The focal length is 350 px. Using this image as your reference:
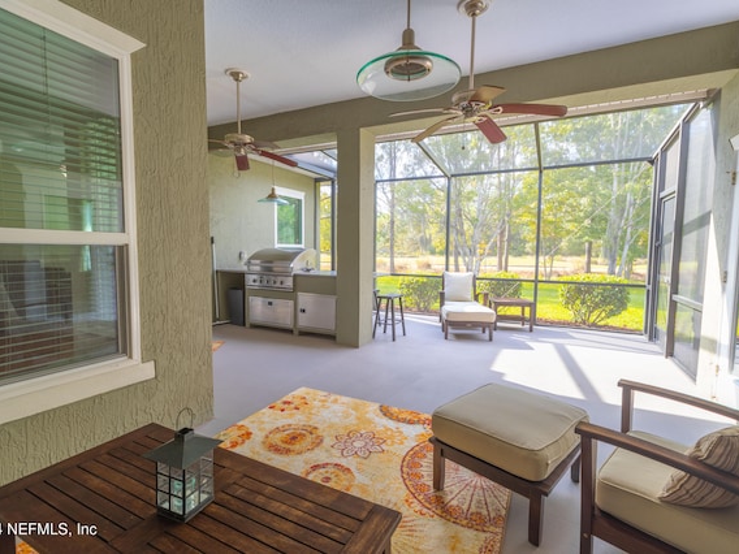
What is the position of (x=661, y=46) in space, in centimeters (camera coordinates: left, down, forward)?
(-256, -202, 308)

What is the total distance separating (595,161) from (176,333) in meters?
6.46

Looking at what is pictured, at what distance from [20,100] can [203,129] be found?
985mm

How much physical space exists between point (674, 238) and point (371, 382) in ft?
13.5

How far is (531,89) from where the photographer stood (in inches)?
140

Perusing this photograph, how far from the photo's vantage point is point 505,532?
166 cm

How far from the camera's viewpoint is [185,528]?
1.09 m

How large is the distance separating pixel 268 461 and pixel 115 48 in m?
2.54

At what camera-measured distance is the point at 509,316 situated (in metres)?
6.04

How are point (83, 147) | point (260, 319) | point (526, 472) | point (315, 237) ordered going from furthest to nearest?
point (315, 237)
point (260, 319)
point (83, 147)
point (526, 472)

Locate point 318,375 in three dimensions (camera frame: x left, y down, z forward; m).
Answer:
(0.53, 1.02, 3.67)

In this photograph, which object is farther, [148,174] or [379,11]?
[379,11]

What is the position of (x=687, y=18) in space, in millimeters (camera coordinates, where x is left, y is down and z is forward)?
(-2539, -2061, 2809)

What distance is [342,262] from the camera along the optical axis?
476 centimetres

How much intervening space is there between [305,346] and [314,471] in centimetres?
275

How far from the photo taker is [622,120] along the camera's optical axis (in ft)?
19.6

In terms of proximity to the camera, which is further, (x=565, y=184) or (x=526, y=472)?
(x=565, y=184)

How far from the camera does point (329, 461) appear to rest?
2182 millimetres

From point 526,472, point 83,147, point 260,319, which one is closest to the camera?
point 526,472

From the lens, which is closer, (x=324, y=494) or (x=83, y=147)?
(x=324, y=494)

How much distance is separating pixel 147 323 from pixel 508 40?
12.0 ft

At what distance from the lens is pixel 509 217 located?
7.26m

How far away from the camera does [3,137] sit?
1.67 meters
